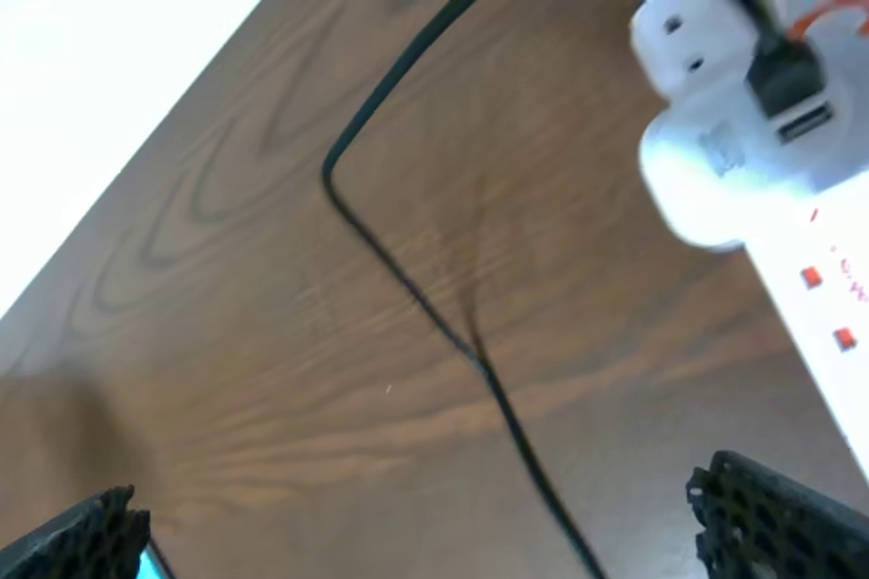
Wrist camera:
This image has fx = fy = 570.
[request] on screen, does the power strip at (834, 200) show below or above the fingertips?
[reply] above
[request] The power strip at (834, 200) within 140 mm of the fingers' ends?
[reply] no
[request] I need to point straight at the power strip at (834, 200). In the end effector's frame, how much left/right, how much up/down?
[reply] right: 142 mm, up: 28 mm
